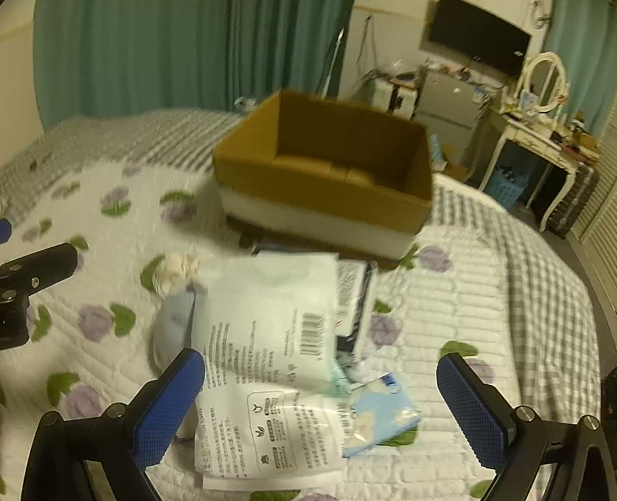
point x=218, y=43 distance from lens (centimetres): 155.3
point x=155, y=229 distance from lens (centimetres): 31.2
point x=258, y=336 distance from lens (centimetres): 14.9
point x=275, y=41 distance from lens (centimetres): 164.6
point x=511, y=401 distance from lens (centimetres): 19.5
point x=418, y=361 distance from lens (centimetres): 23.9
